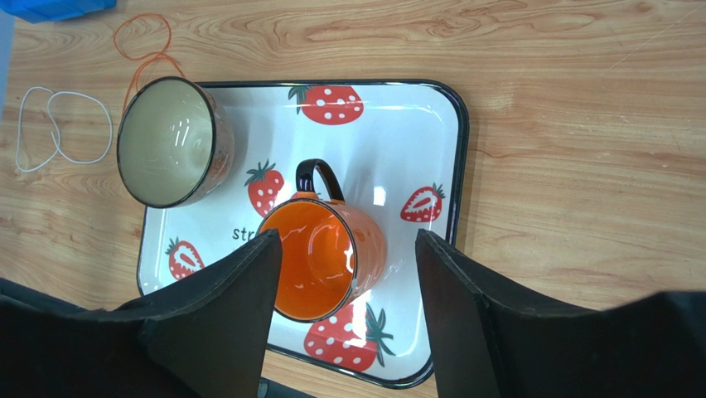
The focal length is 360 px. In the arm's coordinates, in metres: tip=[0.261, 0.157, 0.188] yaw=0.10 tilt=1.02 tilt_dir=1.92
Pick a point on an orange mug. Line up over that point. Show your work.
Orange mug: pixel (334, 246)
Going straight down, the gripper lands at: (424, 233)
Offset right in the image ≈ -0.084 m
Offset up in the image ≈ -0.013 m
Image right, in the arm's axes = (cos(yaw), sin(yaw)) = (cos(0.10), sin(0.10)) = (0.995, 0.100)
Image up, in the arm's axes = (-sin(yaw), cos(yaw)) = (-0.100, 0.995)
Move = offset right * image right + offset up * image up = -0.084 * (0.995, 0.100) + (-0.013) * (-0.100, 0.995) = (-0.082, -0.021) m
Target = tip + move = (0.261, 0.157) + (-0.082, -0.021) = (0.179, 0.136) m
Distance to move = sqrt((-0.082)^2 + (-0.021)^2) = 0.085 m
Lined up before moving (within 0.02 m)? 0.085 >= 0.02, so no
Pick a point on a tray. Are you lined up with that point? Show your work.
Tray: pixel (388, 137)
Going straight down, the gripper lands at: (424, 233)
Offset right in the image ≈ -0.030 m
Offset up in the image ≈ 0.087 m
Image right, in the arm's axes = (cos(yaw), sin(yaw)) = (cos(0.10), sin(0.10)) = (0.995, 0.100)
Image up, in the arm's axes = (-sin(yaw), cos(yaw)) = (-0.100, 0.995)
Move = offset right * image right + offset up * image up = -0.030 * (0.995, 0.100) + 0.087 * (-0.100, 0.995) = (-0.039, 0.084) m
Target = tip + move = (0.261, 0.157) + (-0.039, 0.084) = (0.222, 0.241) m
Distance to move = sqrt((-0.039)^2 + 0.084^2) = 0.093 m
Lined up (within 0.02 m)? 0.093 >= 0.02, so no
